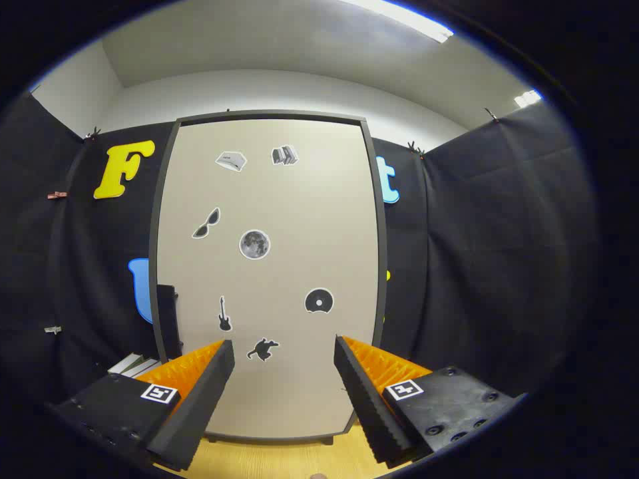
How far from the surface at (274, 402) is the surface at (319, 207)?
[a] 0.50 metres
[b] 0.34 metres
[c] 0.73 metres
[b]
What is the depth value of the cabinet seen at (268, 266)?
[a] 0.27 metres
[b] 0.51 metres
[a]
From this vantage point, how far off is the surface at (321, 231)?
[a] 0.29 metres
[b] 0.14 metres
[a]
